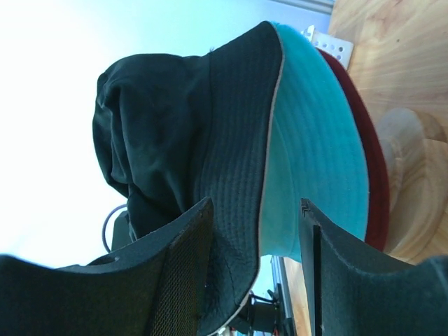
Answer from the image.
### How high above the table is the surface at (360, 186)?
81 mm

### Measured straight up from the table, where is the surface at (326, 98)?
114 mm

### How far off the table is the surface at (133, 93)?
241 mm

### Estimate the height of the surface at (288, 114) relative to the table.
135 mm

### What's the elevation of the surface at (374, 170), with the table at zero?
74 mm

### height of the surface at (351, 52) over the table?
0 mm

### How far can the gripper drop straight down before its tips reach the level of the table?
150 mm

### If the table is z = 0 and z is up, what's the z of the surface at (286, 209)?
122 mm

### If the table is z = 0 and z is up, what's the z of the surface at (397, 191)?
26 mm

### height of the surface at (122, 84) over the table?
249 mm

